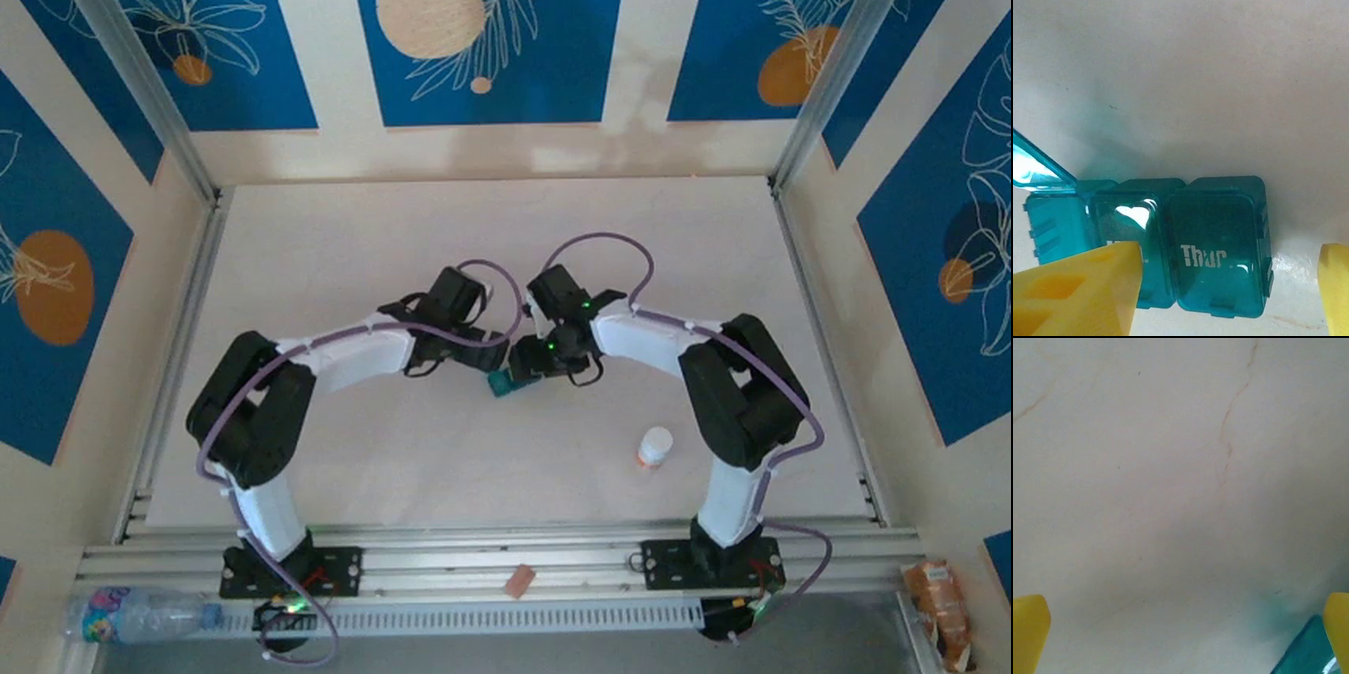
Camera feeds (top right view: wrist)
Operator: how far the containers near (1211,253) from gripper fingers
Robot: 0.7 cm.
